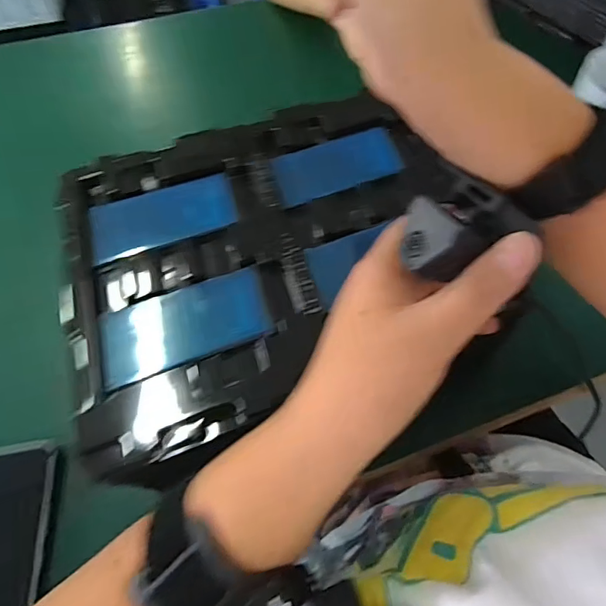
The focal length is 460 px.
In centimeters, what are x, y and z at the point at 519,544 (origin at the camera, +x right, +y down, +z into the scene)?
(9.4, 10.1, 20.2)

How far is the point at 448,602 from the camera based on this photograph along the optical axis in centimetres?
19.6

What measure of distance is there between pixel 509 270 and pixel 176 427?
0.647 ft

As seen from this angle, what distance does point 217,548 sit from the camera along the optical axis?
197 mm

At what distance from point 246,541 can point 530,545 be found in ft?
0.38

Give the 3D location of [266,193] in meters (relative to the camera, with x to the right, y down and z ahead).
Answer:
(-0.024, -0.082, 0.334)

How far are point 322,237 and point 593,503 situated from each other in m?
0.21

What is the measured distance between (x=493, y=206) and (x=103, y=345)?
0.24 metres

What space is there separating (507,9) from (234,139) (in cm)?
49.2

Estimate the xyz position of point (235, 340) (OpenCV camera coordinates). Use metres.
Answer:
(-0.037, 0.019, 0.298)

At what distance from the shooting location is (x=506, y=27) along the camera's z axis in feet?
1.89

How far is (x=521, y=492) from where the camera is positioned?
0.24 metres

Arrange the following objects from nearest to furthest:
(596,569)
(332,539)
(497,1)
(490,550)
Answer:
(596,569) → (490,550) → (332,539) → (497,1)

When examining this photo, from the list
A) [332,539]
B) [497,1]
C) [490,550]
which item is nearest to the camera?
[490,550]

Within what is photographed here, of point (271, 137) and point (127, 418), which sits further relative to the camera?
point (271, 137)

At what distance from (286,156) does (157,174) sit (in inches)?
3.70

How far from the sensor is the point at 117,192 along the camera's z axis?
350 millimetres

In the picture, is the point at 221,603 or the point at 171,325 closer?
the point at 221,603

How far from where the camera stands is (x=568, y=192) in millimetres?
177

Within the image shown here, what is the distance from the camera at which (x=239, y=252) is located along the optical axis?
319 millimetres

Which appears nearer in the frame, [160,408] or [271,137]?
[160,408]

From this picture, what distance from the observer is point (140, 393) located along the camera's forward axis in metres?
0.29

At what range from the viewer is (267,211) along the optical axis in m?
0.33
